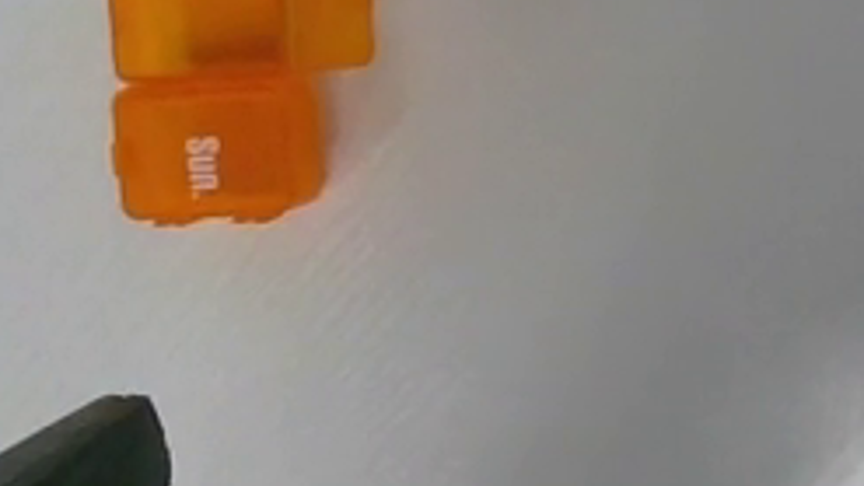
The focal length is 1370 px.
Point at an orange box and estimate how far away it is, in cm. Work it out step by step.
Location: (204, 145)
Endpoints: (117, 148), (323, 148)
Apparent span = 323 − 117 = 206 px
Actual span ≈ 4.3 cm
Distance from the camera = focal length × actual span / apparent span = 1370 × 4.3 / 206 = 28.6 cm
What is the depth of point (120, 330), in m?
0.316
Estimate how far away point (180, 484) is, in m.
0.317
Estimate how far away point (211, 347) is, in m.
0.312
